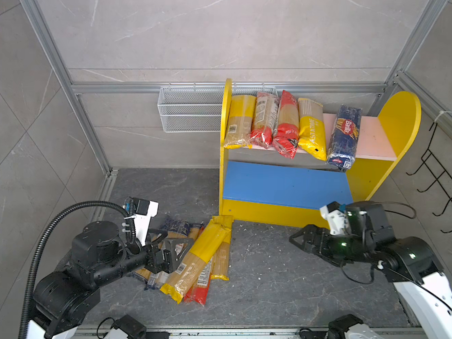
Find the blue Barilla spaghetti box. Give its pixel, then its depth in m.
(343, 150), 0.654 m
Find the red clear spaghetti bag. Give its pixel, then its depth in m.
(197, 293), 0.808 m
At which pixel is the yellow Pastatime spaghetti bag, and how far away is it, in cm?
(314, 142), 68.1 cm
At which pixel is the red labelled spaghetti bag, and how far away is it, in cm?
(264, 139), 68.6 cm
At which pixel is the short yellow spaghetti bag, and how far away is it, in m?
(221, 262), 0.893 m
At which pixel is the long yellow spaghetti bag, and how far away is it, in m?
(176, 284), 0.805 m
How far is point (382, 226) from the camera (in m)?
0.481
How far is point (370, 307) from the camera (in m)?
0.818
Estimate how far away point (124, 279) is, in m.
0.884
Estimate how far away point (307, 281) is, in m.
0.884
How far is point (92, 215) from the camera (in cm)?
111.7
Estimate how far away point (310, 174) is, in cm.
101.7
